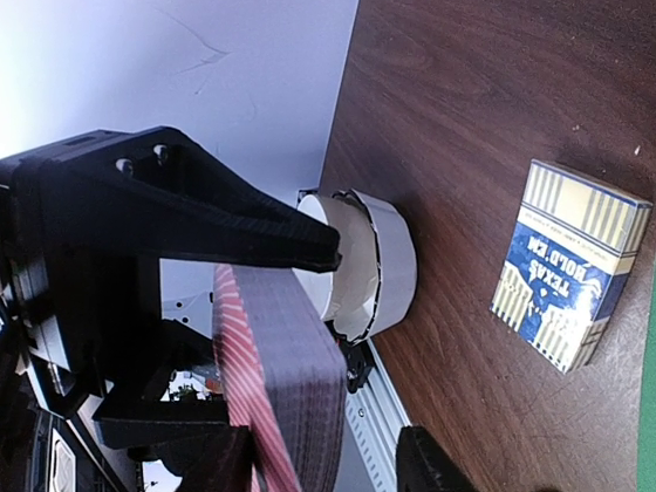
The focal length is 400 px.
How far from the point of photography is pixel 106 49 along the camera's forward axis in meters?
0.398

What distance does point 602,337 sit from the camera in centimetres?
16.4

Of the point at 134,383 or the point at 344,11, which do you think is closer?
the point at 134,383

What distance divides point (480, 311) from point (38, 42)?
1.840ft

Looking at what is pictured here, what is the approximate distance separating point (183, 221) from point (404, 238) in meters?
0.249

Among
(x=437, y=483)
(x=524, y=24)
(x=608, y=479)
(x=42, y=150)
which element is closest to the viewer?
(x=437, y=483)

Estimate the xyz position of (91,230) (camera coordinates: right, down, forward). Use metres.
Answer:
(-0.060, -0.004, 0.089)

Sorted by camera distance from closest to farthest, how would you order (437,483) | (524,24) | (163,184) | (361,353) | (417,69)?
1. (437,483)
2. (163,184)
3. (524,24)
4. (417,69)
5. (361,353)

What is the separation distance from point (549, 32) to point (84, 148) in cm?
23.1

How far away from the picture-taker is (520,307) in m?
0.197

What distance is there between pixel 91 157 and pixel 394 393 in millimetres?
349

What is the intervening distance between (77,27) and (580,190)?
0.529 m

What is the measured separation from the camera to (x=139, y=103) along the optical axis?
0.459m

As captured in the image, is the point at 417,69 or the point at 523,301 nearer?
the point at 523,301

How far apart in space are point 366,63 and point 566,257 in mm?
311

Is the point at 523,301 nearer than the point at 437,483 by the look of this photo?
No

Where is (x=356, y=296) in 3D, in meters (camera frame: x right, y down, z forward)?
(0.023, 0.040, 0.314)

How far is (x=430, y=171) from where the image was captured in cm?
30.5

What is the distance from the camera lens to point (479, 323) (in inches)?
10.09

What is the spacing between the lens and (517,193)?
220 mm

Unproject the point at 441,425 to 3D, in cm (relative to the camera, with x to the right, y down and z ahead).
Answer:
(9.3, 14.7, 29.4)

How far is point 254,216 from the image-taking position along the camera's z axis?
0.120 m

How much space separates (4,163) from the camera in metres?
0.083
